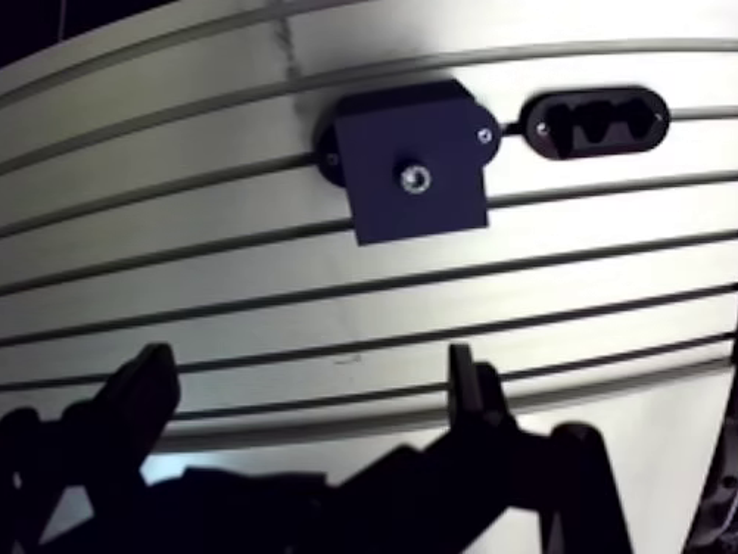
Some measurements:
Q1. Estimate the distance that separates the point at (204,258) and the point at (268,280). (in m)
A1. 0.05 m

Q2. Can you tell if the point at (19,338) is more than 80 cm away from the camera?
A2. No

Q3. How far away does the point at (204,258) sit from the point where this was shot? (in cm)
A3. 40 cm

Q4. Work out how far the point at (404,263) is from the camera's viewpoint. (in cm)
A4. 40 cm

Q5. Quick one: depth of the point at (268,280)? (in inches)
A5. 16 in

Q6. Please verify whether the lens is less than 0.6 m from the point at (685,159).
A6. Yes

